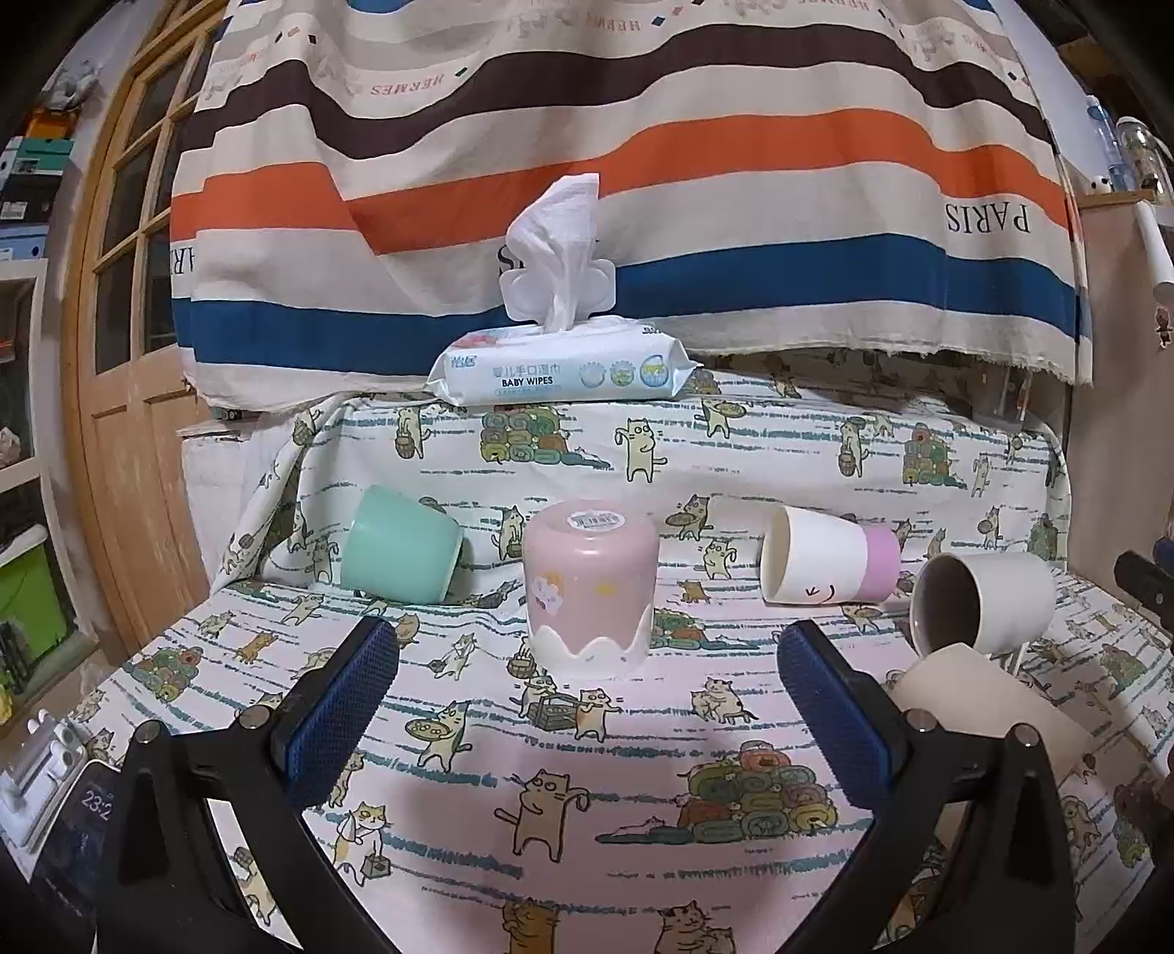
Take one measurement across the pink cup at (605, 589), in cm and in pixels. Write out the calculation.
True size ≈ 7.5 cm
Edges: (524, 587), (654, 591)
Size in pixels = √((654 - 524)² + (591 - 587)²) = 130 px
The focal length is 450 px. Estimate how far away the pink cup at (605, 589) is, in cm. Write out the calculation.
Depth = focal length × true size / size in pixels = 450 × 7.5 / 130 = 26.0 cm
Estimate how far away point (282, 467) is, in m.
0.334
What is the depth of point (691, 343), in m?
0.432
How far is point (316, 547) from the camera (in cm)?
37.0
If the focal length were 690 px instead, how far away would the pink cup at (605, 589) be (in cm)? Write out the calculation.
Depth = focal length × true size / size in pixels = 690 × 7.5 / 130 = 39.8 cm
